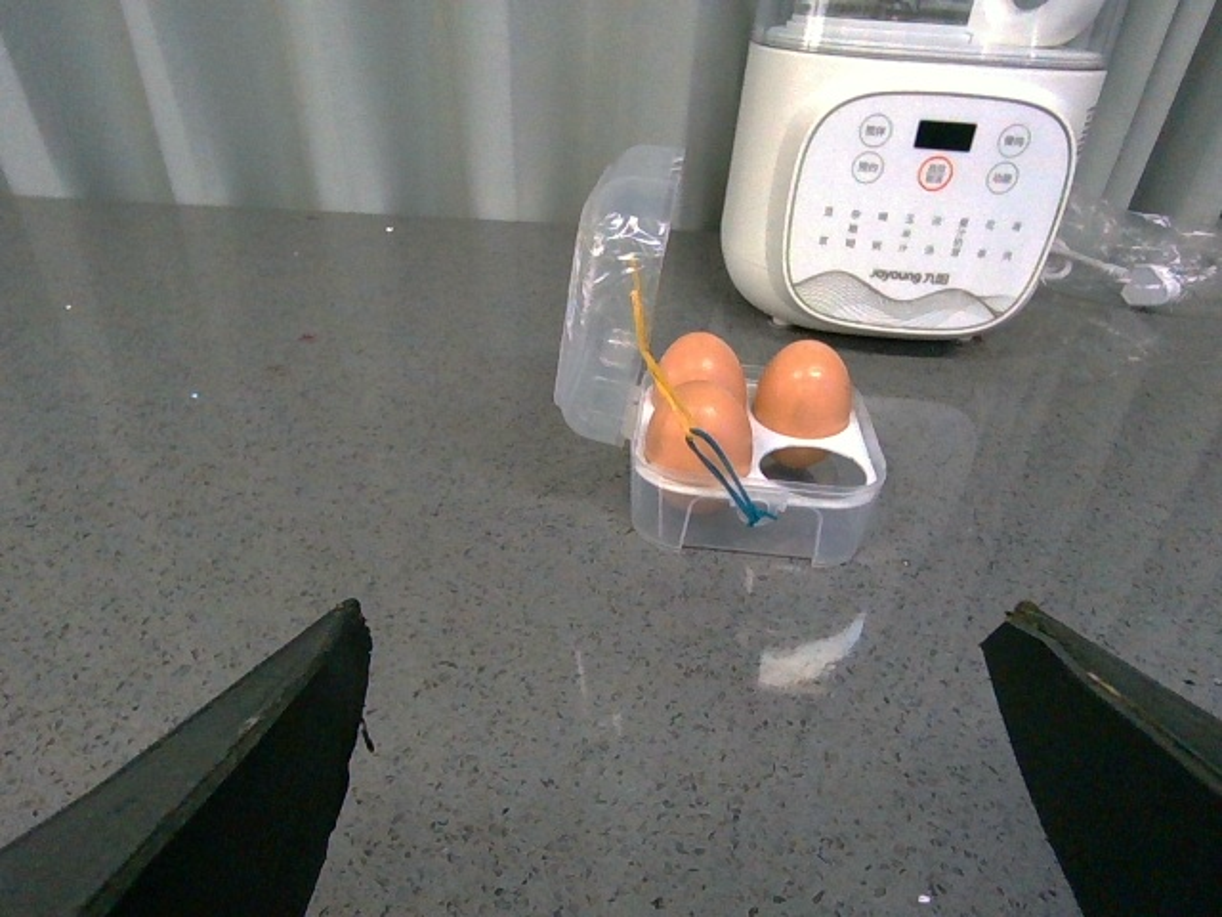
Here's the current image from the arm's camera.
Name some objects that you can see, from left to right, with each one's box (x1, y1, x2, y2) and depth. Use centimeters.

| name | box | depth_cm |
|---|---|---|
| clear plastic egg container | [554, 147, 886, 565] | 29.1 |
| brown egg | [645, 380, 752, 483] | 29.1 |
| brown egg | [659, 331, 747, 405] | 32.6 |
| white kitchen appliance | [722, 0, 1125, 338] | 41.7 |
| brown egg | [754, 340, 853, 468] | 32.3 |
| white power plug | [1043, 239, 1184, 308] | 58.7 |

